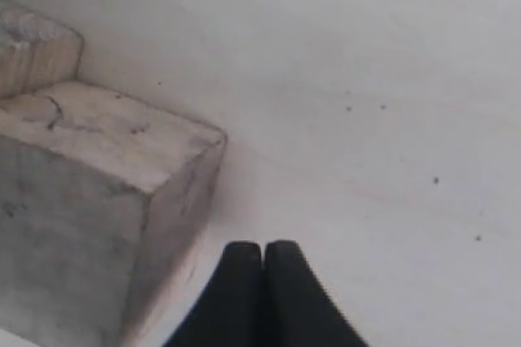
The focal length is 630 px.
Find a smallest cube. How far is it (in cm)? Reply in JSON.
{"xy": [79, 185], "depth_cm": 10.4}
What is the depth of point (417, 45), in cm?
12.2
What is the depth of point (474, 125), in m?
0.12
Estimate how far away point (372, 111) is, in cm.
12.8
